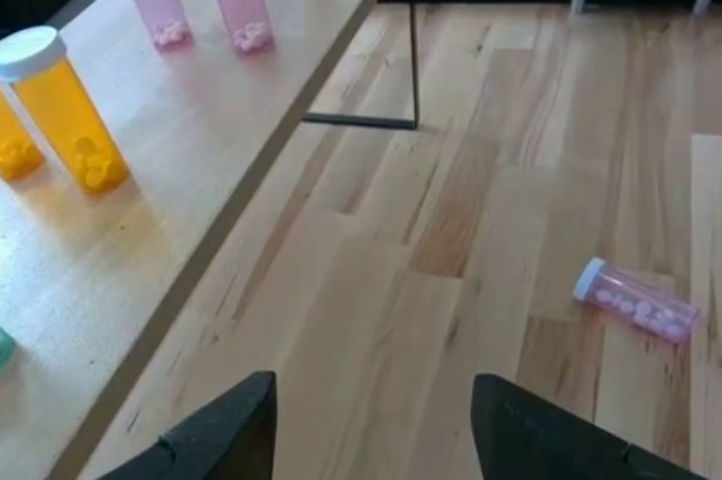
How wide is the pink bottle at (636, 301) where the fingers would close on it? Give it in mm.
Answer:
about 23 mm
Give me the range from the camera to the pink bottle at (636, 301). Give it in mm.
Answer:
about 315 mm
